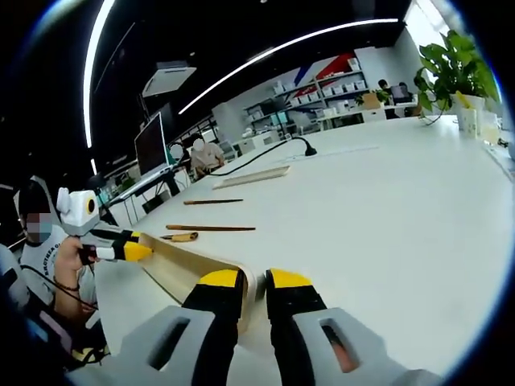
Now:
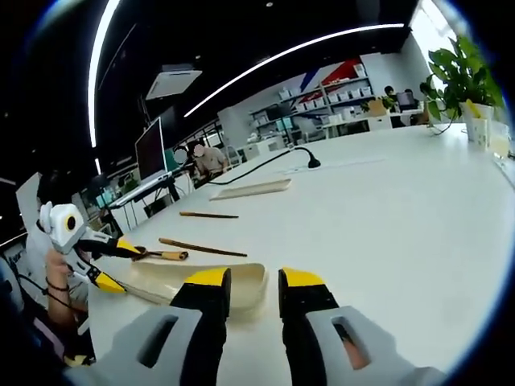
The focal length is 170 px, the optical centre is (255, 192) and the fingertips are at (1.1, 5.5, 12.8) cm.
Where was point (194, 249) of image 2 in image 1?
[204, 230]
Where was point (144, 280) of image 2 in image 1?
[156, 262]
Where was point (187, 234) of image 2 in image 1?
[194, 219]
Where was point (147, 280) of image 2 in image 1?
[160, 261]
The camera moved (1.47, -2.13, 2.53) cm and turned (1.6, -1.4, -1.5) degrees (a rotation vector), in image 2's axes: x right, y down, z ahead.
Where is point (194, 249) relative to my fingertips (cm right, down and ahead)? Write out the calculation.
Match in image 1: (204, 230)
Lens distortion: too large to triangulate
Estimated depth ≈ 24.3 cm
Right of the camera ≈ -9.5 cm
Down from the camera ≈ 9.0 cm
From the fingertips = (right, down, depth) - fingertips = (-9.5, 9.0, 24.3) - (1.1, 5.5, 12.8) = (-10.6, 3.5, 11.5) cm
Between the fingers? no
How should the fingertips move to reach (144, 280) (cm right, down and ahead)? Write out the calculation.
Match in image 1: (156, 262)
Lens distortion: too large to triangulate
Estimated depth ≈ 18.8 cm
Right of the camera ≈ -16.5 cm
Down from the camera ≈ 13.1 cm
From the fingertips = (right, down, depth) - fingertips = (-16.5, 13.1, 18.8) - (1.1, 5.5, 12.8) = (-17.6, 7.6, 6.0) cm
Between the fingers? no
